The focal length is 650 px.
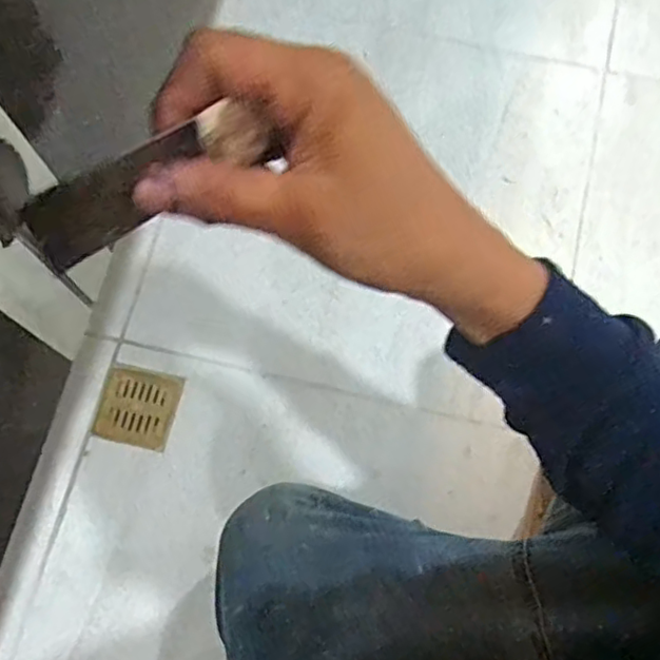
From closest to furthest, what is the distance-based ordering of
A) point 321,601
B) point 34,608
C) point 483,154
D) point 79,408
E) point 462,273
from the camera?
point 462,273 < point 321,601 < point 34,608 < point 79,408 < point 483,154

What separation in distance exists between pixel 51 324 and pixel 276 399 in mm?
631

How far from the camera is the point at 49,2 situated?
3.793 feet

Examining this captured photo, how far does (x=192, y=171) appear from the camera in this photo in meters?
0.233

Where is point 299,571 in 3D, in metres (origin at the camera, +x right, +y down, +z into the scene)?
(-0.027, 0.213, 0.561)

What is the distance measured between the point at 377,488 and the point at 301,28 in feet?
2.531

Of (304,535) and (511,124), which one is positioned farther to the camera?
(511,124)

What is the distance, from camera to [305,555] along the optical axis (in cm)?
56.7

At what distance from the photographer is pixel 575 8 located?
106.3cm

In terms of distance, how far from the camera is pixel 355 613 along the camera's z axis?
1.659 ft

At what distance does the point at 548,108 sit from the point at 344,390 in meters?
0.546

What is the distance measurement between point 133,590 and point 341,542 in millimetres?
387

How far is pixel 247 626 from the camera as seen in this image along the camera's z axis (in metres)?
0.568

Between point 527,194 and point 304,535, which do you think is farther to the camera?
point 527,194

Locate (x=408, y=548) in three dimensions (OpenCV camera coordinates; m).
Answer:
(0.062, 0.174, 0.505)

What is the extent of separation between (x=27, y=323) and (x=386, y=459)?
2.181 feet

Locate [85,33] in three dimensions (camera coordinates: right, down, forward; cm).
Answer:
(-42.3, -51.2, 119.5)

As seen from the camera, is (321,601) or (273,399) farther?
(273,399)

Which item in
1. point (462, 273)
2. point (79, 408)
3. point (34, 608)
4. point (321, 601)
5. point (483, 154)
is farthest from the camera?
point (483, 154)

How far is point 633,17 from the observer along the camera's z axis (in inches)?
41.87

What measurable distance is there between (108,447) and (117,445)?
0.51 inches

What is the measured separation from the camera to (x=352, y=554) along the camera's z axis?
53.6 cm

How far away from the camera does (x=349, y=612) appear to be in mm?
510
